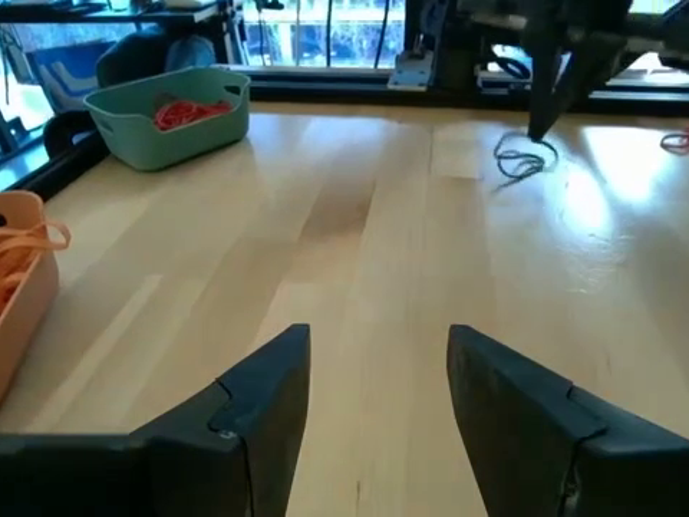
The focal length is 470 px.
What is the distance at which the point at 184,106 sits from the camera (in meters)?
0.482

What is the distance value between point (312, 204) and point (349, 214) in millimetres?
35

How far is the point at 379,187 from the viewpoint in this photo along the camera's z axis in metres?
0.409

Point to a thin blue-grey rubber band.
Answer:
(518, 158)

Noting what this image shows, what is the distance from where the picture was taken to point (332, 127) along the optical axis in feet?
1.714

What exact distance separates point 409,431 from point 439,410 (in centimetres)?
2.0

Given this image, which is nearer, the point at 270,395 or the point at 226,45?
the point at 270,395

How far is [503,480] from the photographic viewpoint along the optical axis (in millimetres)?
78

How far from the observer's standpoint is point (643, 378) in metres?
0.239

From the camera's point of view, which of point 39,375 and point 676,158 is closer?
point 39,375

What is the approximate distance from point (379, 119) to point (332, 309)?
318 mm

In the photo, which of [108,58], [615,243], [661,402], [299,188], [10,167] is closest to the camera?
[661,402]

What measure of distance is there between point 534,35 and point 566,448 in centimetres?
36.2

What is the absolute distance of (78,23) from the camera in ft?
5.609

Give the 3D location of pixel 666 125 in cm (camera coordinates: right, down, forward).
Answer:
(35.2, -14.5, 50.8)

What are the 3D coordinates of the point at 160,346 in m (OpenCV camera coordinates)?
(-0.105, 0.050, 0.262)

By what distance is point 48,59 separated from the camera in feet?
8.308

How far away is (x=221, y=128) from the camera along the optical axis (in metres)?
0.468
